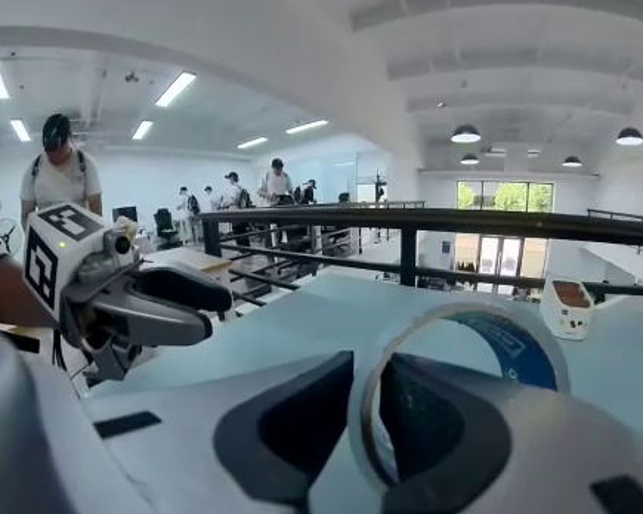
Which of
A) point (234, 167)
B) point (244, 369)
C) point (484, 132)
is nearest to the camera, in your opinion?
point (244, 369)

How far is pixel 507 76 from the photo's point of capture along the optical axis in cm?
250.7

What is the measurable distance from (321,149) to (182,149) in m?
3.483

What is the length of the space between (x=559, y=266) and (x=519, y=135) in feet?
13.002

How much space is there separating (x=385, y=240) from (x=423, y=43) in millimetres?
4005

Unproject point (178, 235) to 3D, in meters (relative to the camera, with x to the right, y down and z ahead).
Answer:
(-3.454, -0.461, 5.068)

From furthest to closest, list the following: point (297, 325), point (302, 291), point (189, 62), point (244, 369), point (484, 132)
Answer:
point (484, 132) > point (189, 62) > point (302, 291) > point (297, 325) > point (244, 369)

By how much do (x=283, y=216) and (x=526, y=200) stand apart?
22.893 ft

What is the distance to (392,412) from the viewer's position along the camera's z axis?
87 millimetres

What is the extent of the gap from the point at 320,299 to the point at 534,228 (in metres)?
0.696

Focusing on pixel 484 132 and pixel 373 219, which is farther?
pixel 484 132

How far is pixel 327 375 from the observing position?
0.279 ft

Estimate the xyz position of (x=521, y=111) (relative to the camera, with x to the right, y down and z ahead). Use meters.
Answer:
(4.644, -3.503, 3.360)

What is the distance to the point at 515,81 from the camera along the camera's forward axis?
2569mm

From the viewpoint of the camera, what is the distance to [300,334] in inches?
19.62

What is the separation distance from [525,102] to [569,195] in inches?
124.79

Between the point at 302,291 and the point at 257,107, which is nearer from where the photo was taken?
the point at 302,291

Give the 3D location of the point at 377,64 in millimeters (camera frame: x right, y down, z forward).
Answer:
(879, -3505, 3132)

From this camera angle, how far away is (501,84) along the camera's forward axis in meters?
2.806

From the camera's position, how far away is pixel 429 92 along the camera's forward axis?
3735mm

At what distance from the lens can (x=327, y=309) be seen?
1.989ft

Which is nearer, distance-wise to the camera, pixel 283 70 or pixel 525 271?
pixel 283 70

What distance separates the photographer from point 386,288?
2.321 feet
